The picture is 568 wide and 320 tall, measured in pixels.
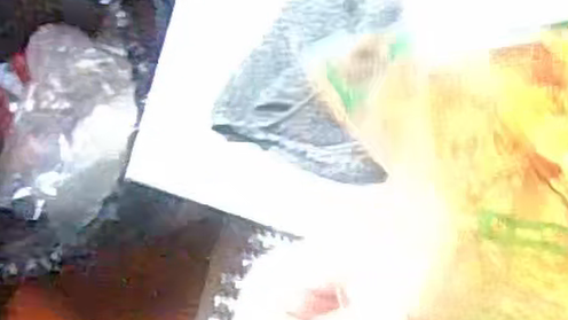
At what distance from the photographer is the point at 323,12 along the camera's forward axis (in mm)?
596

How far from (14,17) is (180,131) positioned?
2.432 ft

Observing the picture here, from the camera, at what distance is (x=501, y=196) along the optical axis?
32.6cm

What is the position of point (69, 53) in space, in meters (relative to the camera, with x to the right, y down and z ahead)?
(-0.335, -0.167, 1.330)

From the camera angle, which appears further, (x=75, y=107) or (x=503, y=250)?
(x=75, y=107)

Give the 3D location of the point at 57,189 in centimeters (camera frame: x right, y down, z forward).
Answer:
(-34.9, 4.9, 130.1)

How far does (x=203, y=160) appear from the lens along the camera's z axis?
2.205 ft

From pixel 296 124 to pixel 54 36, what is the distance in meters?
0.840

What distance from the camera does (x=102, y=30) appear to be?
1.350 meters

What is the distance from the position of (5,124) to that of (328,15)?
84.3 centimetres

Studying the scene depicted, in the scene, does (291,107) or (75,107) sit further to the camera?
(75,107)

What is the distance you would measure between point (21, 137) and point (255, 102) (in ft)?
2.590

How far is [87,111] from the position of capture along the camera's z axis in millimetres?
1328

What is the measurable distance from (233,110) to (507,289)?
1.145 ft

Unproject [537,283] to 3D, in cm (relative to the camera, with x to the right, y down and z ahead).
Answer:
(10.5, 5.1, 31.7)

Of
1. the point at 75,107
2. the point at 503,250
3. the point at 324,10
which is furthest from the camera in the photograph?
the point at 75,107

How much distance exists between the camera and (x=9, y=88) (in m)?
1.307

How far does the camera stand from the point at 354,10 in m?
0.599

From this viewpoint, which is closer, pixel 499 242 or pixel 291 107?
pixel 499 242

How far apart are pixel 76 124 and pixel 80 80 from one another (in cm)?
7.0

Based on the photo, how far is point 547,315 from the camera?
0.312 m

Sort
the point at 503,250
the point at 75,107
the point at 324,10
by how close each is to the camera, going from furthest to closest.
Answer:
the point at 75,107
the point at 324,10
the point at 503,250

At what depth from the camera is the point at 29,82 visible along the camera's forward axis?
1.316 m
